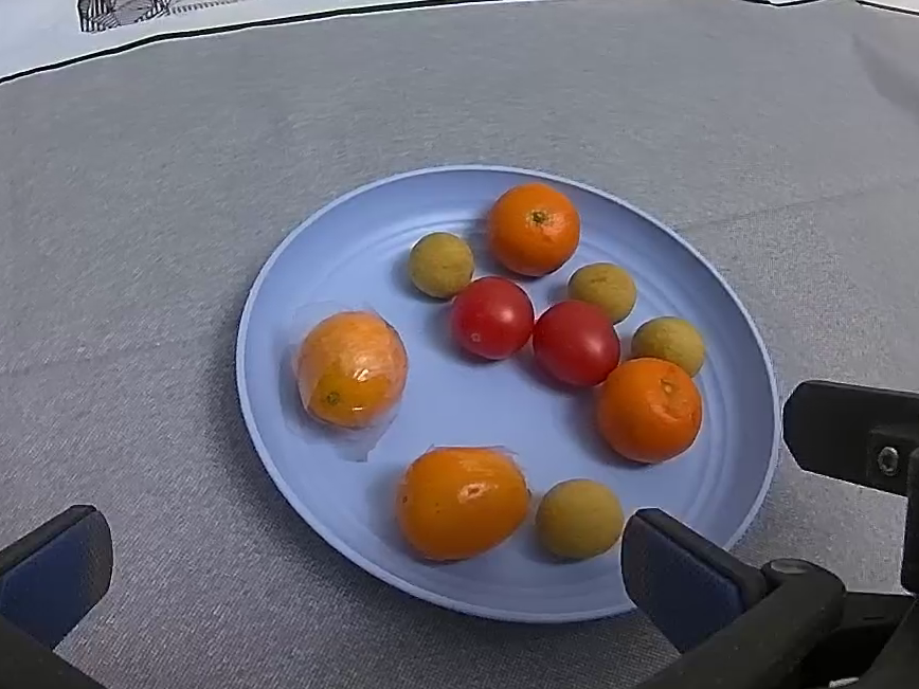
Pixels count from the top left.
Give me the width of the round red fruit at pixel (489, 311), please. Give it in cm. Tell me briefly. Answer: The round red fruit at pixel (489, 311) measures 3.2 centimetres across.
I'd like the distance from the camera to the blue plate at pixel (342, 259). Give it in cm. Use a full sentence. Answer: The blue plate at pixel (342, 259) lies at roughly 31.9 centimetres from the camera.
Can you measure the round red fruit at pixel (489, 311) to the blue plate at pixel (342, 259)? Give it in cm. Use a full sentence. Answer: The 3D distance between the round red fruit at pixel (489, 311) and the blue plate at pixel (342, 259) comes to 6.6 centimetres.
